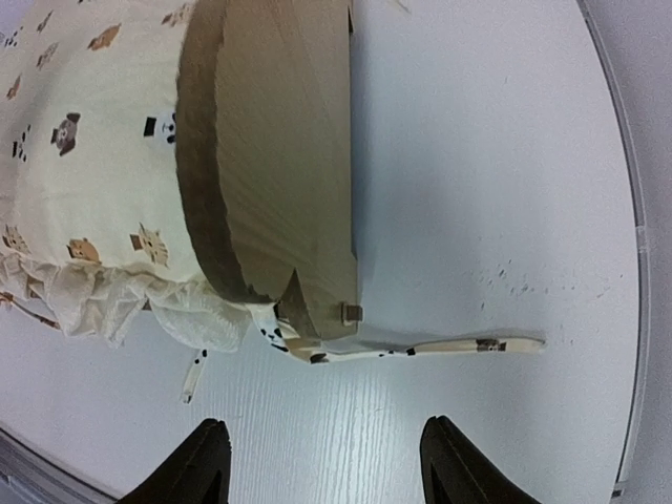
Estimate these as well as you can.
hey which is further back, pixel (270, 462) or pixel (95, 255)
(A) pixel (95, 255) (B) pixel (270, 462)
(B) pixel (270, 462)
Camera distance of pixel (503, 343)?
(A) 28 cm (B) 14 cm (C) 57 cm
(A) 28 cm
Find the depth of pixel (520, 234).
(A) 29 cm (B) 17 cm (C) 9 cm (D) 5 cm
(A) 29 cm
